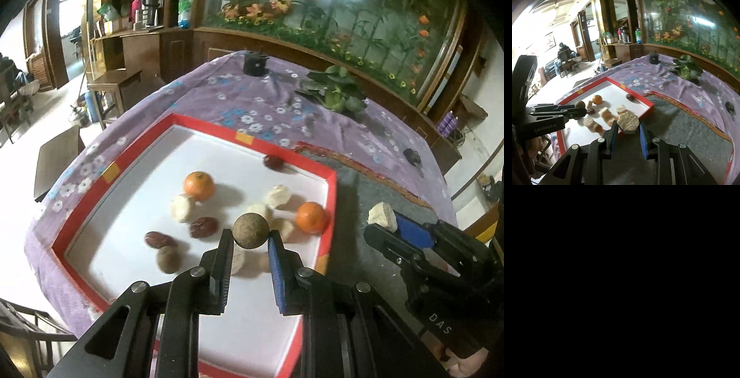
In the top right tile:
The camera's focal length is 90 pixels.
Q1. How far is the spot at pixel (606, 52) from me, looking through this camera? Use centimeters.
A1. 194.8 centimeters.

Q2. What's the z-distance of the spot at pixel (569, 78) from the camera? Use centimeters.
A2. 238.6 centimeters.

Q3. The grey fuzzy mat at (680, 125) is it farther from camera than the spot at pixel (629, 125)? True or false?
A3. True.

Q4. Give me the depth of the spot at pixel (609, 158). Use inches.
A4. 2.5 inches.

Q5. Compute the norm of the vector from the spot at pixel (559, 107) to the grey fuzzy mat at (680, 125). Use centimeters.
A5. 28.5 centimeters.

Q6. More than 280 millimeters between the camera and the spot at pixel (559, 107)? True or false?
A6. False.

